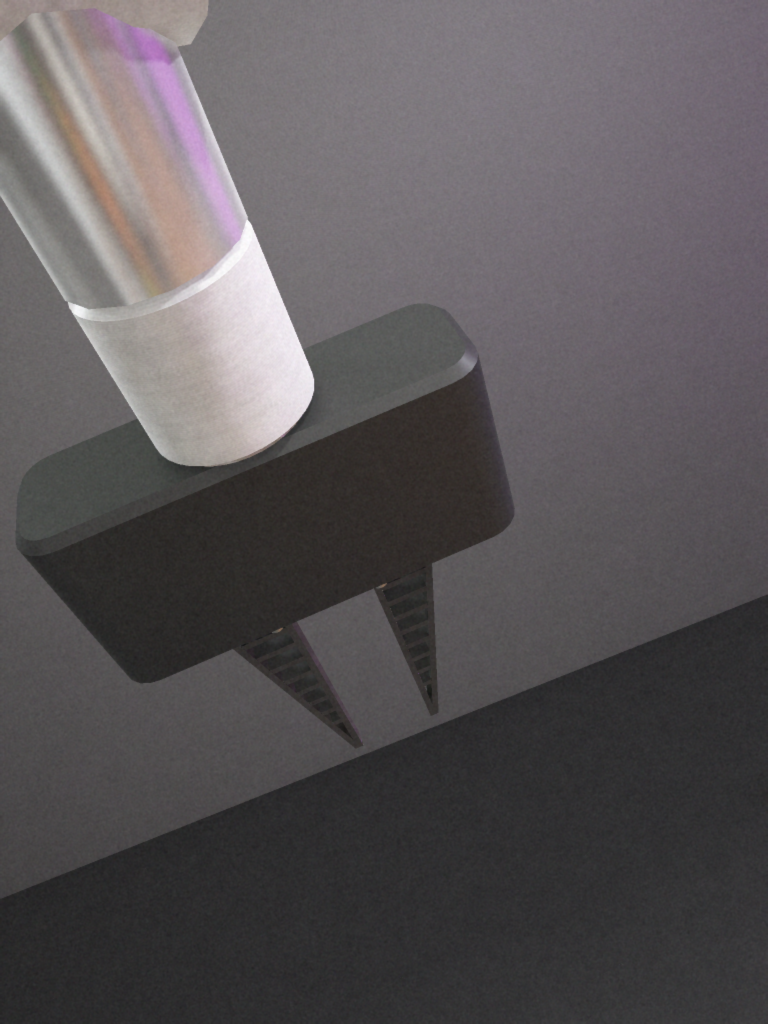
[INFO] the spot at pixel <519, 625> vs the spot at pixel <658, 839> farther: The spot at pixel <519, 625>.
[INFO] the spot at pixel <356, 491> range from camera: 225 mm.
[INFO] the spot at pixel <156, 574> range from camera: 223 mm.
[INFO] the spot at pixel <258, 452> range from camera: 209 mm.
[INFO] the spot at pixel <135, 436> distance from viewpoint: 229 mm.
